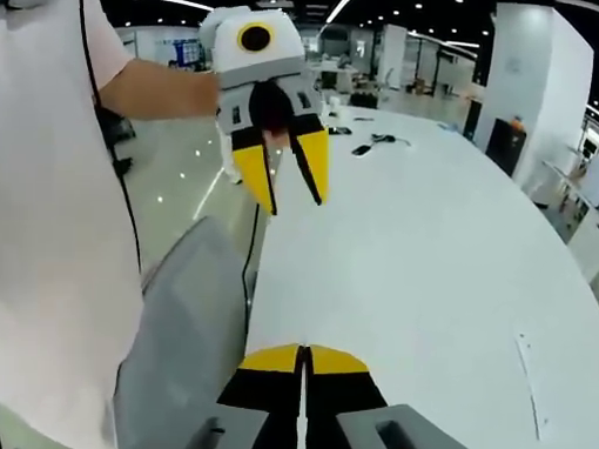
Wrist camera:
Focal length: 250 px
Between the surface at 311,203 and the surface at 207,95, the object deeper in the scene is the surface at 311,203.
From the lens, the surface at 371,42 is about four thousand nine hundred seventy-five millimetres away.
Measured in 3D, the distance from the surface at 371,42 to the surface at 402,395 is seven thousand fifty-five millimetres.
